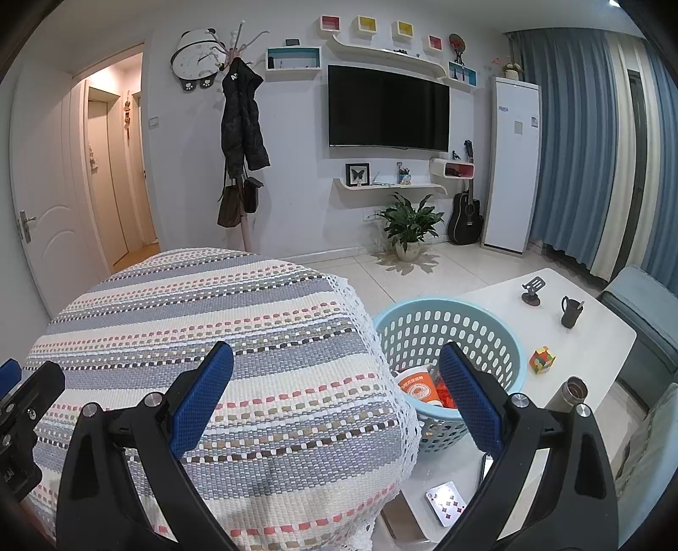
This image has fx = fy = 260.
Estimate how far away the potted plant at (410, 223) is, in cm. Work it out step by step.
Physical span ≈ 41.6 cm
Endpoints: (387, 236), (434, 211)
Apparent span = √((434 − 387)² + (236 − 211)²) = 53 px
Distance from the camera = focal length × physical span / apparent span = 260 × 41.6 / 53 = 204.1 cm
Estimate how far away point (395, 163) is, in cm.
197.9
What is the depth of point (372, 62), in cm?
151.2
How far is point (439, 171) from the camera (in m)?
2.030
